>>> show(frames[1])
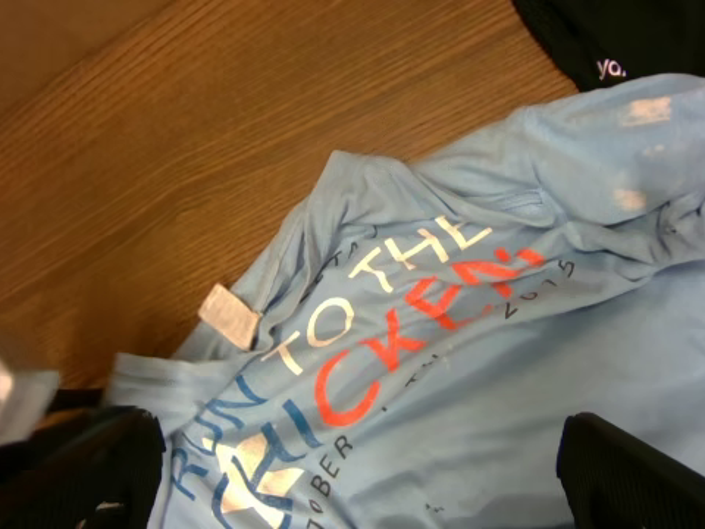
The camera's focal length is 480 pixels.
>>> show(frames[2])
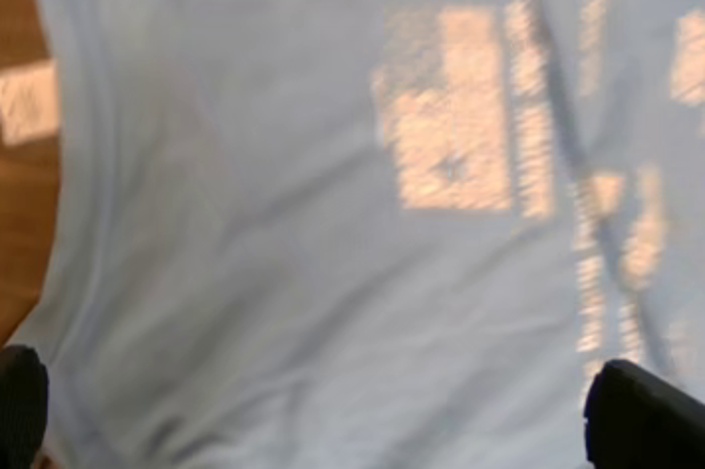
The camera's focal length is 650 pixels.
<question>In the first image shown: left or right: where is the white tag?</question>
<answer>Left</answer>
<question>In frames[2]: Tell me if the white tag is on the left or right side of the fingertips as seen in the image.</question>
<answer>Left</answer>
